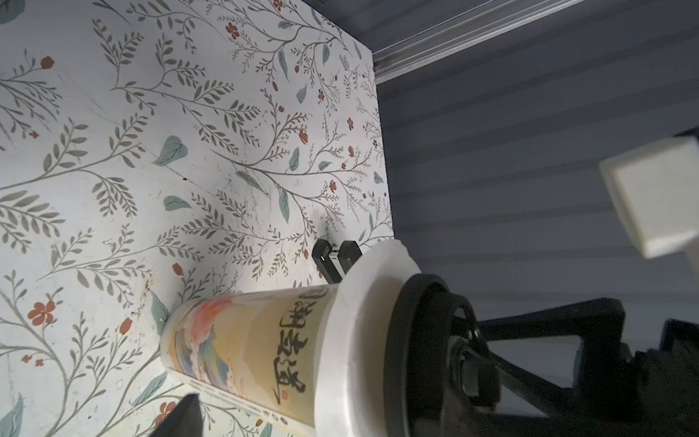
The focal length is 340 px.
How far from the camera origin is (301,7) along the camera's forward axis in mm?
424

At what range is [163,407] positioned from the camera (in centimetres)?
23.0

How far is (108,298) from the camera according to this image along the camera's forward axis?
20.8 cm

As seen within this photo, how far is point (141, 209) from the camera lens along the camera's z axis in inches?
9.11

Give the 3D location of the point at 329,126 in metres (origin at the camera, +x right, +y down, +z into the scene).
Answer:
(-0.029, -0.114, 0.448)

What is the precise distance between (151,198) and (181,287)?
0.067 metres

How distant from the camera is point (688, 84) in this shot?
17.23 inches

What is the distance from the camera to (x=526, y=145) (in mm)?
526

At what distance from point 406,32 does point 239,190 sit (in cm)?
40.6

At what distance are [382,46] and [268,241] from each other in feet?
1.355

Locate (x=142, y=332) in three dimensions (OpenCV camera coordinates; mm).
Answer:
(-145, 74, 223)

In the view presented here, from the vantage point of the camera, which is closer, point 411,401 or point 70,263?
point 411,401

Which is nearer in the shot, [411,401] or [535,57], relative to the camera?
[411,401]

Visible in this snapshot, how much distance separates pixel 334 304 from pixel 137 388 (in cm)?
17.4

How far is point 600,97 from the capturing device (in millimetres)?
480

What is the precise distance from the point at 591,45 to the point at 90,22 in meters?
0.570

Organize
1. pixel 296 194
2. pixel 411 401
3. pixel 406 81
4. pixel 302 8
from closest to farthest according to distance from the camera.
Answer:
pixel 411 401 → pixel 296 194 → pixel 302 8 → pixel 406 81

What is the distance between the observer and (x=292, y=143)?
0.380m

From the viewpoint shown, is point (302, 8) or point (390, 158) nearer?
point (302, 8)

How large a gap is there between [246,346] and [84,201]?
0.454 feet

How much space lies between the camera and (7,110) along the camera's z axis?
174 millimetres

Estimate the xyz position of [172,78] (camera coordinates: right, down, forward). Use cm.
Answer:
(-14.5, -10.7, 26.2)

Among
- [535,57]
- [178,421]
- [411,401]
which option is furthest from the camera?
[535,57]
